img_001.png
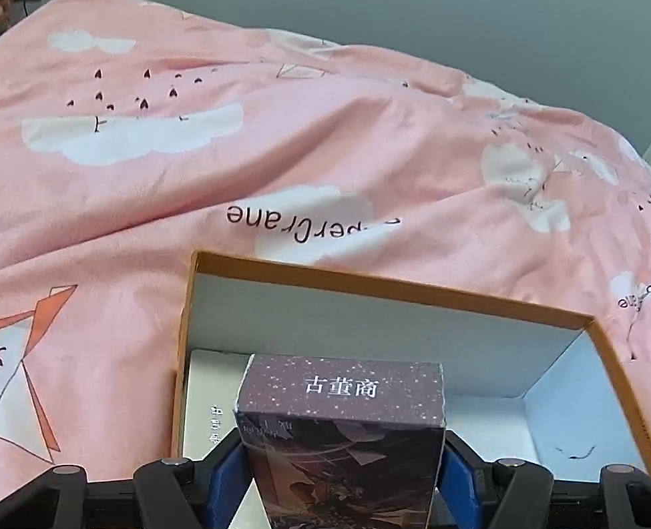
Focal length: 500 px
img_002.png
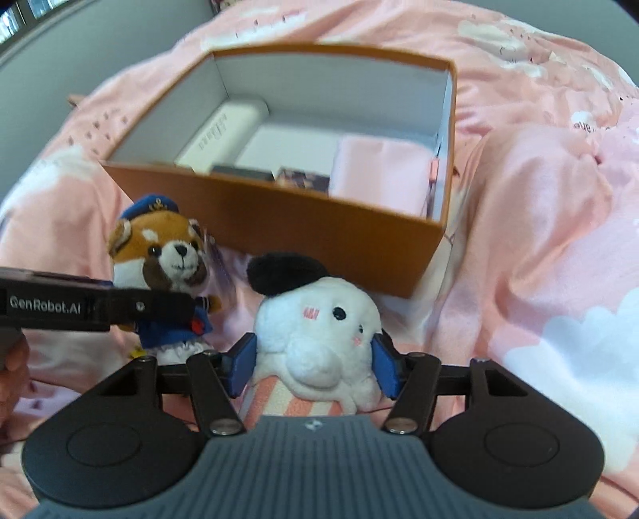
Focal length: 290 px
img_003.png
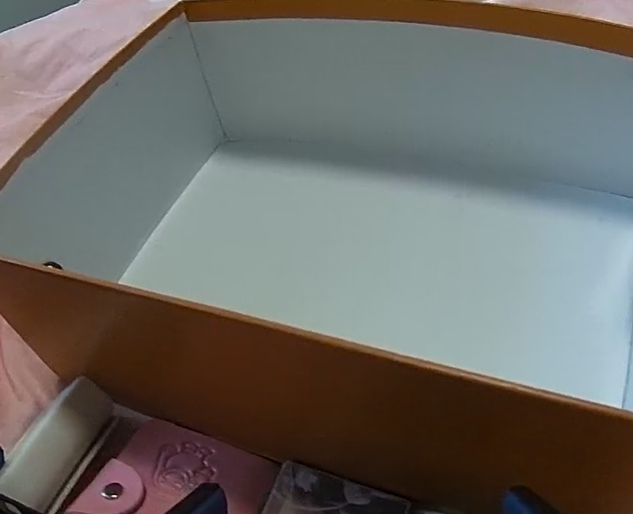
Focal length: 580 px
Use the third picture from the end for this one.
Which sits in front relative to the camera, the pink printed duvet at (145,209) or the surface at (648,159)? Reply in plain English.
That's the pink printed duvet at (145,209).

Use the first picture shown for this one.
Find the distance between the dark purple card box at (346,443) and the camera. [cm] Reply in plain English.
The dark purple card box at (346,443) sits about 11.5 centimetres away.

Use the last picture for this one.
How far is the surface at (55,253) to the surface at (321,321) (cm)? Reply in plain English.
Just about 15.1 centimetres.

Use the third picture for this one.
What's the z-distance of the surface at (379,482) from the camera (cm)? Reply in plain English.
22.8 centimetres, roughly.

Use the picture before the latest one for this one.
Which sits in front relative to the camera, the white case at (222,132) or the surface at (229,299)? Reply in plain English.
The surface at (229,299).

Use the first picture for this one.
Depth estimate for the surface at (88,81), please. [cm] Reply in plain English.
I'd say 59.1 centimetres.

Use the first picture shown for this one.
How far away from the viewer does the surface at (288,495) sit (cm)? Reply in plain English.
Maybe 12.8 centimetres.

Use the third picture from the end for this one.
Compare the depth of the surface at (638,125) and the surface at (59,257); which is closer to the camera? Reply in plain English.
That's the surface at (59,257).

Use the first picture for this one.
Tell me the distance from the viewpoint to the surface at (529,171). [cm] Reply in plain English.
69.6 centimetres or so.

